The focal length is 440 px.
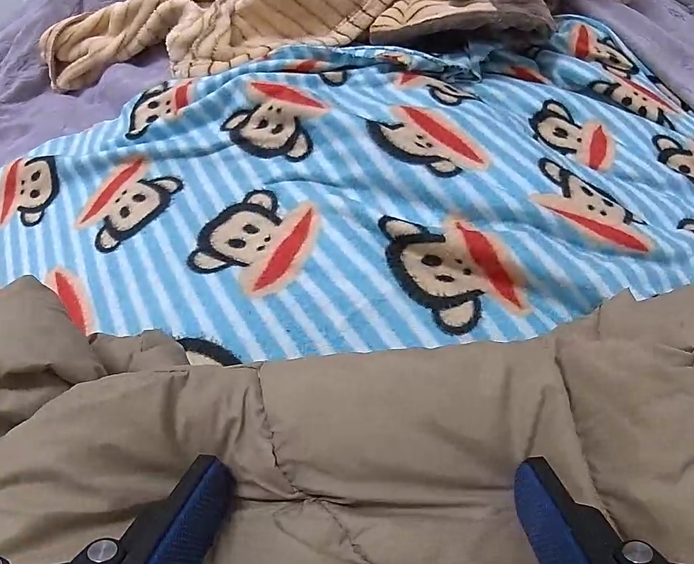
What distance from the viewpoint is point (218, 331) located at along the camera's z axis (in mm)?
216

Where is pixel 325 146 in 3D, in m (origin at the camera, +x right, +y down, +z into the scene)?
(-0.015, -0.089, 0.275)

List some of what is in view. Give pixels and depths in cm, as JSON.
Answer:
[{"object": "blue striped monkey blanket", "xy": [369, 203], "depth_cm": 25.4}, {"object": "tan puffy jacket", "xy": [369, 465], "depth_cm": 10.7}, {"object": "striped beige blanket", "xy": [298, 6], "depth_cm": 38.6}]

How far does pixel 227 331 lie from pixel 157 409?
0.329ft

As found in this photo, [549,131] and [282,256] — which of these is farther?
[549,131]

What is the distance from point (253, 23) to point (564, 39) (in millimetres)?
305

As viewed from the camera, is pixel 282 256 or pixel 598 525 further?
pixel 282 256

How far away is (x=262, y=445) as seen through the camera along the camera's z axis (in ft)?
0.37

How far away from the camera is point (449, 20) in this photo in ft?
1.08

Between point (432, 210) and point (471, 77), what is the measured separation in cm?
20.5

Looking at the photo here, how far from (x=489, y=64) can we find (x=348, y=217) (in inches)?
9.80

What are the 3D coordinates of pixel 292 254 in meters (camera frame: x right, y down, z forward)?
(-0.031, -0.016, 0.245)

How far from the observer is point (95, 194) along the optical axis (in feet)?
0.96

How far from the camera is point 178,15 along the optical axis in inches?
14.96

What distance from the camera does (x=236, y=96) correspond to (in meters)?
0.31

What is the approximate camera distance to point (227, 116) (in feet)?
1.01

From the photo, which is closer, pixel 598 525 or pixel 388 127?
pixel 598 525

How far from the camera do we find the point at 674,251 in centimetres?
21.3
